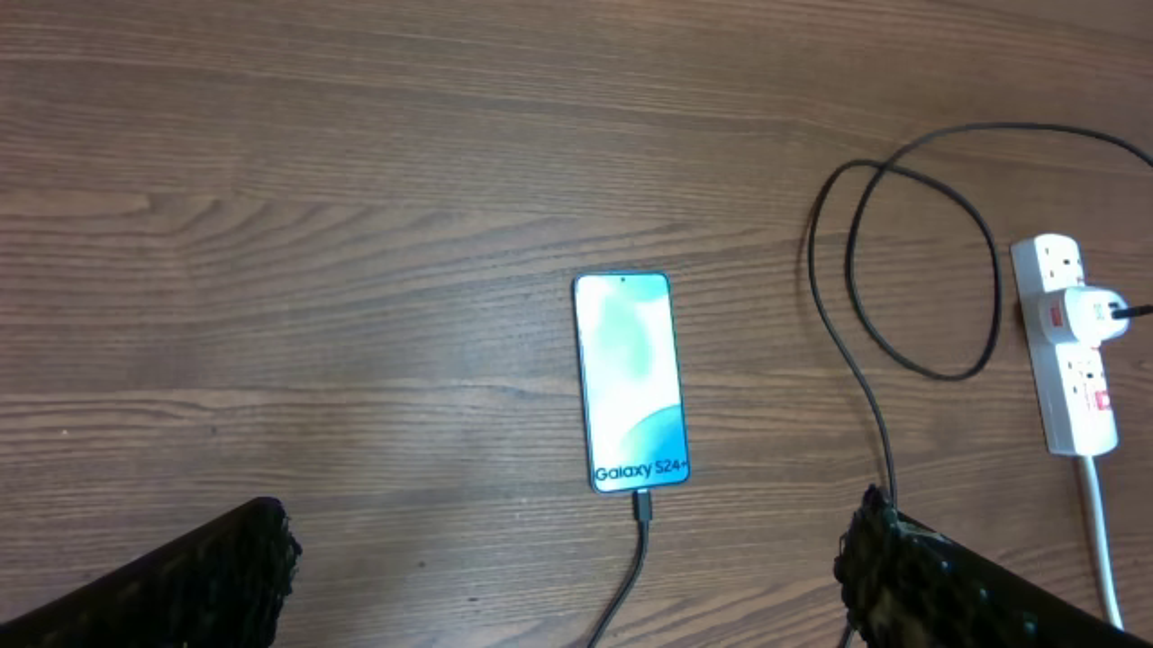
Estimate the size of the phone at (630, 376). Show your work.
Real size ≈ 15.7 cm
Edges: (621, 272), (641, 487)
Size in the image = √((641 - 621)² + (487 - 272)²) = 216 px
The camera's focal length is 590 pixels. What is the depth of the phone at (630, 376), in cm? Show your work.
Distance from the camera = focal length × real size / size in the image = 590 × 15.7 / 216 = 42.9 cm
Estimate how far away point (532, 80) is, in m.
0.453
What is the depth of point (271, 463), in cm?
36.1
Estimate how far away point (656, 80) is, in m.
0.484
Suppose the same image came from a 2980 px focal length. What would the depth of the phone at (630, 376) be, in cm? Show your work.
Distance from the camera = focal length × real size / size in the image = 2980 × 15.7 / 216 = 216.6 cm
